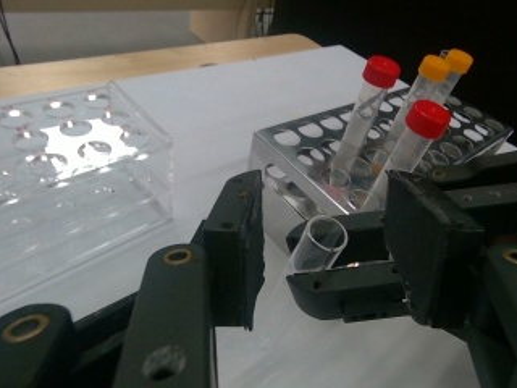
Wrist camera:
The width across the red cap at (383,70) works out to 1.9 centimetres.
